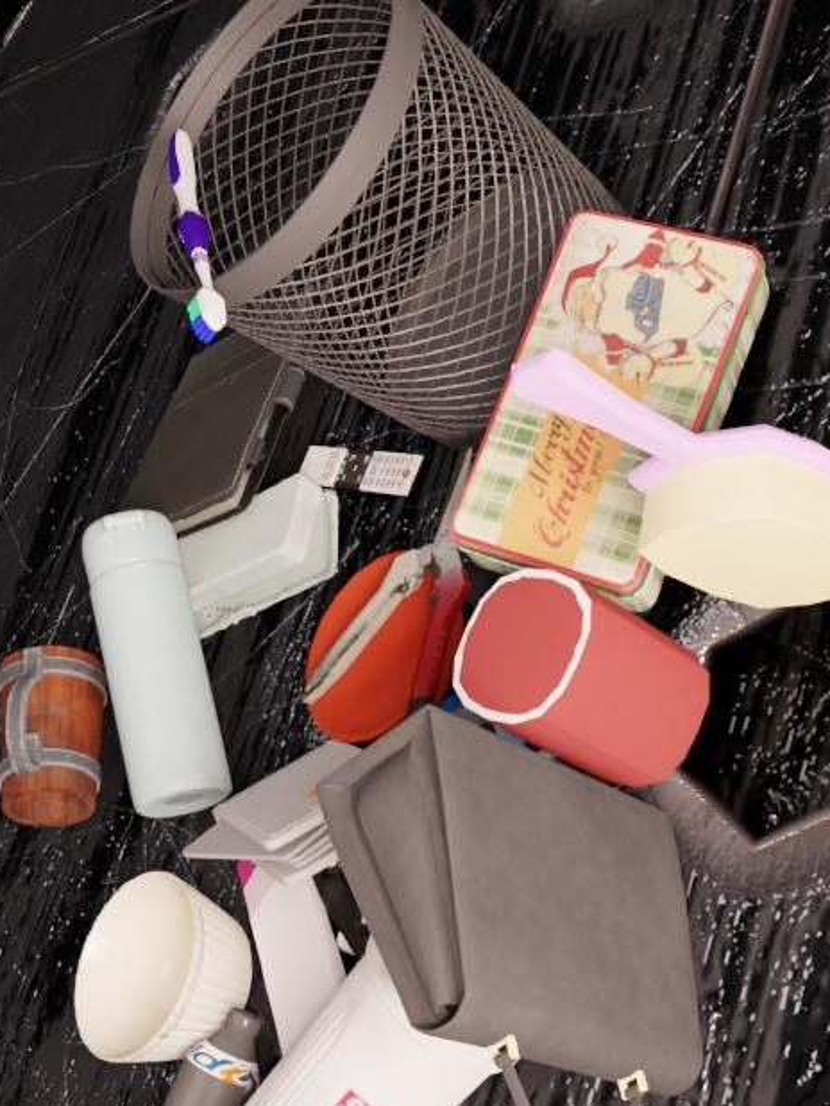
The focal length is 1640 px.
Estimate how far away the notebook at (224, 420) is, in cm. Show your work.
Opposite edges: (262, 346), (174, 528)
Actual size across the line of sight: about 14.8 cm
Size in the image = sqrt((262 - 174)^2 + (528 - 346)^2) = 202 px
Depth = focal length * actual size / size in the image = 1640 * 14.8 / 202 = 120.2 cm
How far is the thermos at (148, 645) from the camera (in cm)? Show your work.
Opposite edges: (123, 511), (187, 815)
Actual size across the line of sight: about 20.7 cm
Size in the image = sqrt((187 - 123)^2 + (815 - 511)^2) = 311 px
Depth = focal length * actual size / size in the image = 1640 * 20.7 / 311 = 109.2 cm
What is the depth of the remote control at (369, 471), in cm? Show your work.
Opposite edges: (300, 465), (417, 476)
Actual size across the line of sight: about 7.9 cm
Size in the image = sqrt((417 - 300)^2 + (476 - 465)^2) = 118 px
Depth = focal length * actual size / size in the image = 1640 * 7.9 / 118 = 109.8 cm
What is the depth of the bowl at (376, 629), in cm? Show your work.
Opposite edges: (407, 550), (359, 744)
Actual size across the line of sight: about 12.0 cm
Size in the image = sqrt((407 - 359)^2 + (744 - 550)^2) = 200 px
Depth = focal length * actual size / size in the image = 1640 * 12.0 / 200 = 98.4 cm
